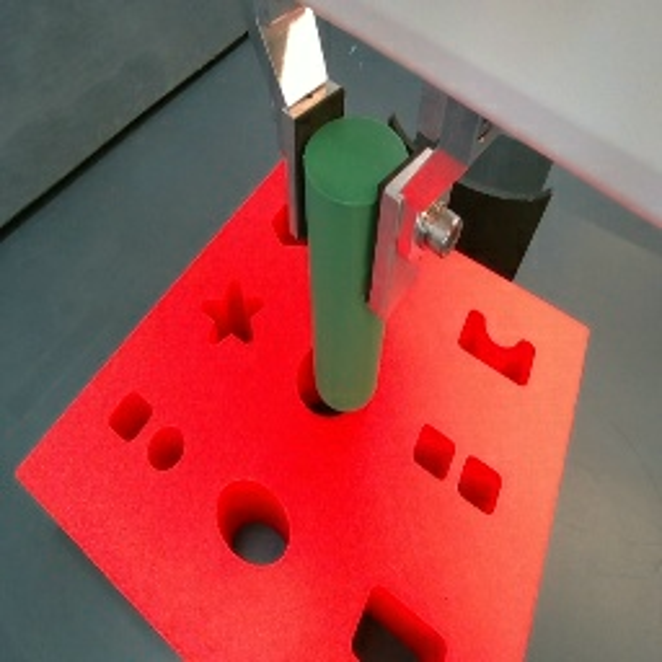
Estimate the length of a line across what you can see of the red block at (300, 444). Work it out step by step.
Physical size ≈ 22.8 cm
Endpoints: (121, 344), (539, 578)
Apparent size = √((539 - 121)² + (578 - 344)²) = 479 px
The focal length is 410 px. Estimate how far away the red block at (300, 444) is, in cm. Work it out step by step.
Depth = focal length · physical size / apparent size = 410 · 22.8 / 479 = 19.5 cm
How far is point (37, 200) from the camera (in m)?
0.35
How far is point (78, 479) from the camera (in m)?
0.19
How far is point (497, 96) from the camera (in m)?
0.07
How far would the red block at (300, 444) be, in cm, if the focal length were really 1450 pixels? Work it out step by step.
Depth = focal length · physical size / apparent size = 1450 · 22.8 / 479 = 69.0 cm
